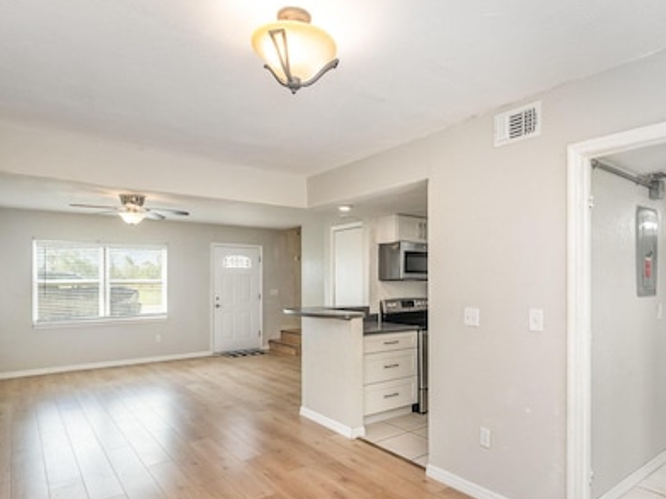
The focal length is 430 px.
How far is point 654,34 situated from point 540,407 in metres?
1.89

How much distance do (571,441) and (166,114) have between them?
3160 millimetres

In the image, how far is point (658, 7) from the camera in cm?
164

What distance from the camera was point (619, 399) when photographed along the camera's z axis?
2.58 metres

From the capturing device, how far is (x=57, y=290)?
22.5 feet

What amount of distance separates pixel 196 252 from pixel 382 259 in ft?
13.0

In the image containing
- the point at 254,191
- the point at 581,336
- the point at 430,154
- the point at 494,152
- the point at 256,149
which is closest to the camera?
the point at 581,336

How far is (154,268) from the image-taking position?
762cm

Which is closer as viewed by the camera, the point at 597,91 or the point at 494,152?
the point at 597,91

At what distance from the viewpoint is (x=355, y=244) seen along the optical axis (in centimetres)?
559

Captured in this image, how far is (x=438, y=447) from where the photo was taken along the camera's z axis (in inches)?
112

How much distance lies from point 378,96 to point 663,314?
269 centimetres

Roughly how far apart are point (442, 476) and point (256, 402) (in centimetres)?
261

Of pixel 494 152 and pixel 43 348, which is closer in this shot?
pixel 494 152

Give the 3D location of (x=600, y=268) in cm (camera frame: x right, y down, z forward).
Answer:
(166, 12, 250)

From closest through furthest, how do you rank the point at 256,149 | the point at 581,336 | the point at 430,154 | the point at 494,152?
1. the point at 581,336
2. the point at 494,152
3. the point at 430,154
4. the point at 256,149

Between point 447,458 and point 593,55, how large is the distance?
2531mm

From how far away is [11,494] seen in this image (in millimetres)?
2870

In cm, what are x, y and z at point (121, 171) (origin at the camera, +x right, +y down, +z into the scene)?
(-168, -61, 372)

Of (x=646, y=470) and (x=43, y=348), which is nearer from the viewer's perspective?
(x=646, y=470)

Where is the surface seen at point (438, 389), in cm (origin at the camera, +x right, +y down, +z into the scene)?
(76, 100, 291)

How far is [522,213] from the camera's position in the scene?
246cm

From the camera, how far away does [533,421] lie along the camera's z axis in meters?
2.30
